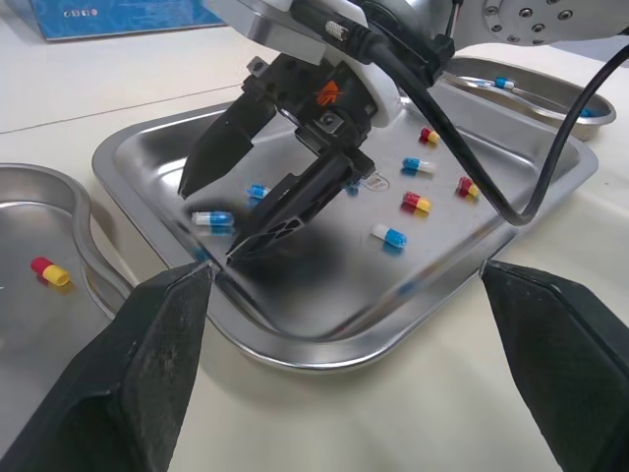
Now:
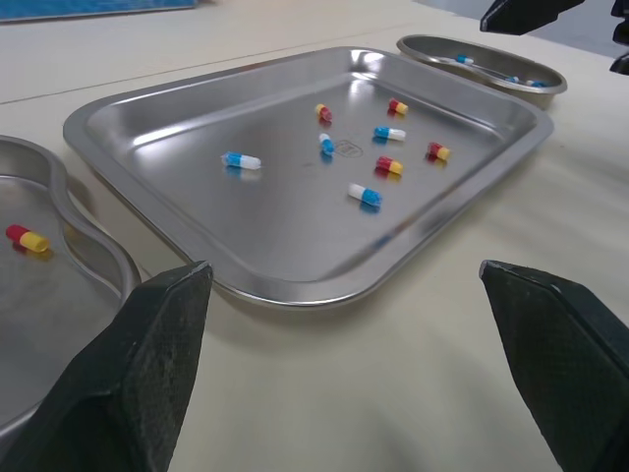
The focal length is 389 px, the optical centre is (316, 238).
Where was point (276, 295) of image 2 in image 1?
[285, 357]
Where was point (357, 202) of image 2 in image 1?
[380, 242]
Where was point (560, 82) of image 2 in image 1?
[608, 111]
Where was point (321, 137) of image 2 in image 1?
hidden
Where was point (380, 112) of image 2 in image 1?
[412, 140]
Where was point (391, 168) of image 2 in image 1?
[418, 205]
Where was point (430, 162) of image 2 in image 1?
[461, 198]
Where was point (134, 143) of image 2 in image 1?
[159, 171]
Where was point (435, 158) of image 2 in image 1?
[466, 194]
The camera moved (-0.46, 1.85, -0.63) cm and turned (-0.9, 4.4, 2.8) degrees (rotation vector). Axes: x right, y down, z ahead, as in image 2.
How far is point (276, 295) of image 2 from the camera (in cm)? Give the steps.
Match in image 1: (285, 357)
Lens distortion: small
Without the rotation = (285, 357) rotated by (0.9, -4.4, -2.8) degrees = (261, 353)
Disparity in y = 353 - 295 = 58 px
Pixels from centre = 353 - 238 = 115 px
Depth = (focal length * move down - pixels from centre * move ahead) / disparity = (389 * 1.85 - 115 * (-0.63)) / 58 = (719.65 - (-72.45)) / 58 = 792.1 / 58 = 13.7 cm
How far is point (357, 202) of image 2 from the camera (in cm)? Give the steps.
Match in image 1: (380, 242)
Lens distortion: small
Without the rotation = (380, 242) rotated by (0.9, -4.4, -2.8) degrees = (350, 234)
Disparity in y = 234 - 202 = 32 px
Pixels from centre = 234 - 238 = -4 px
Depth = (focal length * move down - pixels from centre * move ahead) / disparity = (389 * 1.85 - (-4) * (-0.63)) / 32 = (719.65 - 2.52) / 32 = 717.13 / 32 = 22.4 cm
